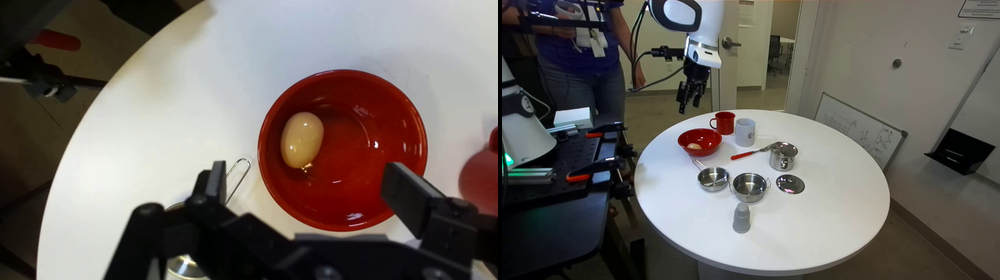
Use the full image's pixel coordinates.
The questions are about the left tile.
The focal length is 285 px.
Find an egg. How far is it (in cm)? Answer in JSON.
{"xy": [302, 140], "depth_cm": 32.1}
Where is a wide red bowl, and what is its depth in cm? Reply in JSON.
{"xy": [362, 179], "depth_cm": 33.6}
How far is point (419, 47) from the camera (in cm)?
32.4
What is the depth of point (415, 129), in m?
0.280
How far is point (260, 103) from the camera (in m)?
0.351
